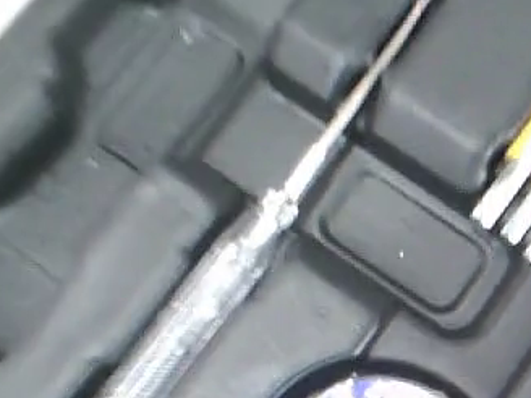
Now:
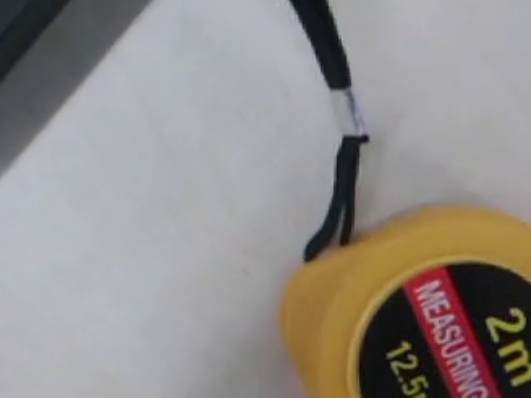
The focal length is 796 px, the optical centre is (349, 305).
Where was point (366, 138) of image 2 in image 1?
out of view
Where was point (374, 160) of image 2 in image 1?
out of view
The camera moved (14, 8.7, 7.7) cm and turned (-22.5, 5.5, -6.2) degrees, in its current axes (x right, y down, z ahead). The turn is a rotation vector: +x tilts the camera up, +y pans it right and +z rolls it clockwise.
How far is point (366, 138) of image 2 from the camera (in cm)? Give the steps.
In image 1: out of view, so can't triangulate
Estimated depth ≈ 16.7 cm
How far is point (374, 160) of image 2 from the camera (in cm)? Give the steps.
In image 1: out of view, so can't triangulate
Estimated depth ≈ 16.9 cm
